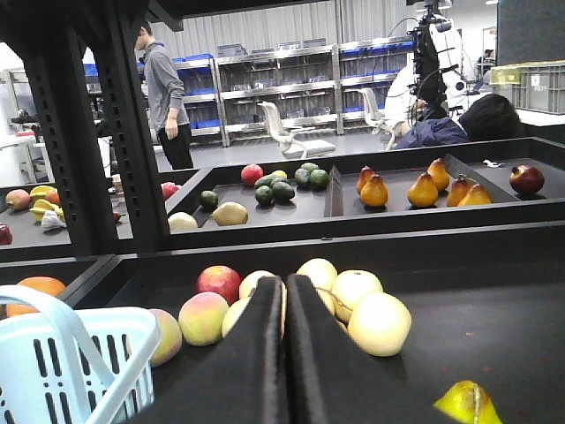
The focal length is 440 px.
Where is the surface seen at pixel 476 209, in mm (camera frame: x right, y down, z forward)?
(394, 21, 886)

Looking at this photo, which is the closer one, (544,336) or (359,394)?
(359,394)

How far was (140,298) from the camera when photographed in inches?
32.28

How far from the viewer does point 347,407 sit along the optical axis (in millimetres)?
62

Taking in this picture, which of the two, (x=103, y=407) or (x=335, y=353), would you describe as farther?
(x=103, y=407)

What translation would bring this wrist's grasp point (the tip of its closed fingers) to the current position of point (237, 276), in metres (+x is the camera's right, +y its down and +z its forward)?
(-0.076, 0.102, 0.628)

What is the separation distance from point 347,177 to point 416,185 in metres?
0.41

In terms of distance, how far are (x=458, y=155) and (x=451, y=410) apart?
1.30 m

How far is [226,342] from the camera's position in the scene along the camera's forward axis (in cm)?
8.3

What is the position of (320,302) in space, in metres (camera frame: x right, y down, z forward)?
(0.009, 0.023, 0.098)

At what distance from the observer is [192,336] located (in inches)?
24.98

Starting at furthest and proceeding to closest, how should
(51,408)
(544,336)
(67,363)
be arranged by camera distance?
1. (544,336)
2. (51,408)
3. (67,363)

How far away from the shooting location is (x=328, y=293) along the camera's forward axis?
2.110 feet

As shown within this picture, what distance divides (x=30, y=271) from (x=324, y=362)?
3.127ft

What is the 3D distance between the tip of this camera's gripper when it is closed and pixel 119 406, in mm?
310

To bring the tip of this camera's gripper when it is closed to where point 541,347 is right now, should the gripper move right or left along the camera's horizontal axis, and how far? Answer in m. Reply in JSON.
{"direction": "right", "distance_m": 0.335}

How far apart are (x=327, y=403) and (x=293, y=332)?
0.03m

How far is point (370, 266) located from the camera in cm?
81.7

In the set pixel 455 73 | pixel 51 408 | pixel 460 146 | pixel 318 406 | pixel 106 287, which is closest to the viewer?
pixel 318 406

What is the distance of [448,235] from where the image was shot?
79.0 cm

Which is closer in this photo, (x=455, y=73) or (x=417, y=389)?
(x=417, y=389)

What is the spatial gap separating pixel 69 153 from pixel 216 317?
45.4cm

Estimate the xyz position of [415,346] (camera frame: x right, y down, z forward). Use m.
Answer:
(0.181, 0.199, 0.594)

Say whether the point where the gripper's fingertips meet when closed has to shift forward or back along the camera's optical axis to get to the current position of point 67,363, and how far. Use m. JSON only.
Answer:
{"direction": "forward", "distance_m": 0.177}

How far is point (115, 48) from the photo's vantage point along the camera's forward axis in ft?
2.56

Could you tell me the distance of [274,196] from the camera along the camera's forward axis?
133.9cm

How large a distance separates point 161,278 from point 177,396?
2.708 ft
